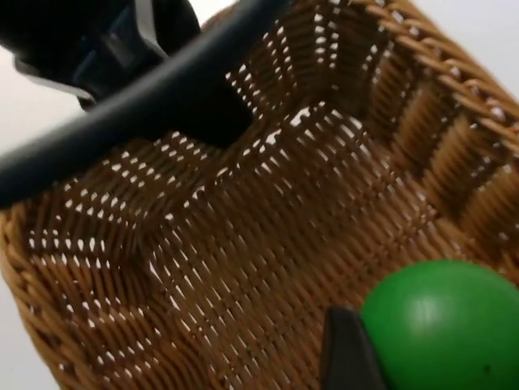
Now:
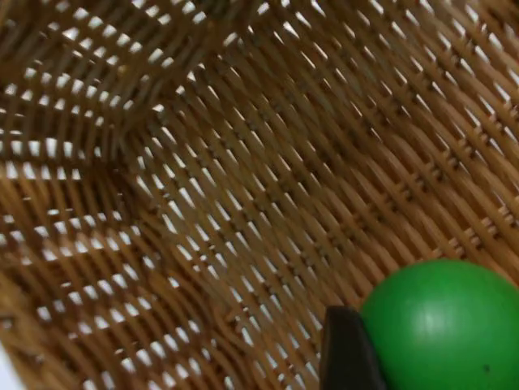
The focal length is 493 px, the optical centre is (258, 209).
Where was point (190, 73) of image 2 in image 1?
[194, 193]
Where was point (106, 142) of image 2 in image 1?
[130, 241]
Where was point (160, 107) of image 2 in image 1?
[171, 216]
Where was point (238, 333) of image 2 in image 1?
[226, 388]
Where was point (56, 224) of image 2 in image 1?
[96, 301]
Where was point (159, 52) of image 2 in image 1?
[173, 179]
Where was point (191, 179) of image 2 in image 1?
[193, 269]
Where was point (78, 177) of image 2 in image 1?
[109, 266]
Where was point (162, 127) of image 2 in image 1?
[172, 231]
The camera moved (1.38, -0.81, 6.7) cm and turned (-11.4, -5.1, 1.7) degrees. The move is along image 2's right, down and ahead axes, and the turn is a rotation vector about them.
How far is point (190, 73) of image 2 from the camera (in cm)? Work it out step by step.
Match in image 1: (194, 193)
Lens distortion: small
With the camera's turn undone = (194, 193) rotated by (11.4, 5.1, -1.7) degrees = (235, 95)
Shift in x = 235 - 190 = 45 px
Pixels from centre = 235 - 258 = -23 px
Depth = (focal length * move right - pixels from centre * move ahead) / shift = (493 * 1.38 - (-23) * 6.7) / 45 = (680.34 - (-154.1)) / 45 = 834.44 / 45 = 18.5 cm
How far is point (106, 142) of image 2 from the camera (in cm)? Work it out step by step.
Match in image 1: (130, 241)
Lens distortion: small
With the camera's turn undone = (130, 241) rotated by (11.4, 5.1, -1.7) degrees = (175, 146)
Shift in x = 175 - 106 = 69 px
Pixels from centre = 175 - 258 = -83 px
Depth = (focal length * move right - pixels from centre * move ahead) / shift = (493 * 1.38 - (-83) * 6.7) / 69 = (680.34 - (-556.1)) / 69 = 1236.44 / 69 = 17.9 cm
